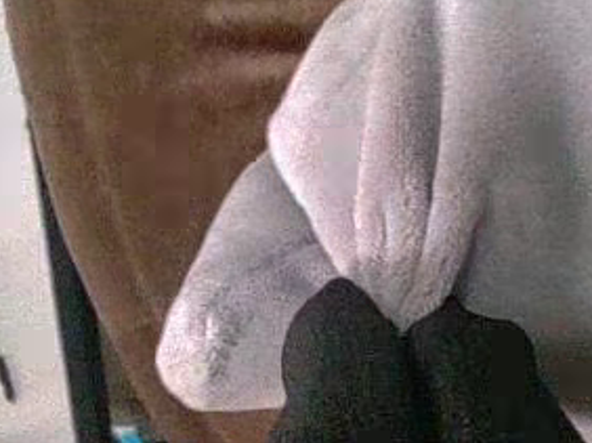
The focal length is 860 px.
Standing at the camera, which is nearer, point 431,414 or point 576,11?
point 431,414

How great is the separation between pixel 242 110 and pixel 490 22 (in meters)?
0.294

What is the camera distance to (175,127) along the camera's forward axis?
0.392m

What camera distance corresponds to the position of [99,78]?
398 mm

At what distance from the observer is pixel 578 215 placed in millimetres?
95

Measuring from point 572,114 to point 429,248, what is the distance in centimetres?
2.4

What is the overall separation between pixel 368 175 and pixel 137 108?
314 millimetres

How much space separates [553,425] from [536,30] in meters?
0.047

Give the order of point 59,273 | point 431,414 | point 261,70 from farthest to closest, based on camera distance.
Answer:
point 59,273 > point 261,70 > point 431,414

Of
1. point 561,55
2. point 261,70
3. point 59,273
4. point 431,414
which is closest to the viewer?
point 431,414

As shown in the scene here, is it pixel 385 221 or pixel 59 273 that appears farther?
pixel 59 273

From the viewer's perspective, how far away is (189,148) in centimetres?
39.3

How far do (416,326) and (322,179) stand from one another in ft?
0.088

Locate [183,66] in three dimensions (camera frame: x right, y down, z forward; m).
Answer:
(-0.050, -0.068, 0.384)

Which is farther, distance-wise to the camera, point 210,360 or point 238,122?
point 238,122

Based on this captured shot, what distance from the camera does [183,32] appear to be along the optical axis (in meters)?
0.381

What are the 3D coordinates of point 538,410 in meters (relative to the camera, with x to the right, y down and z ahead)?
(0.020, 0.016, 0.070)

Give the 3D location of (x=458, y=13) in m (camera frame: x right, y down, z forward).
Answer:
(0.018, -0.023, 0.097)

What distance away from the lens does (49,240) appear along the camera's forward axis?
50.4 cm

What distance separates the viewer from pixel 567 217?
0.094 meters

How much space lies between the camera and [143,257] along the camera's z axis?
410 mm

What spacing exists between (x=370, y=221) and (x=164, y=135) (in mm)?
312

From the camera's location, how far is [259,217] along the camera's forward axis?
0.116 metres
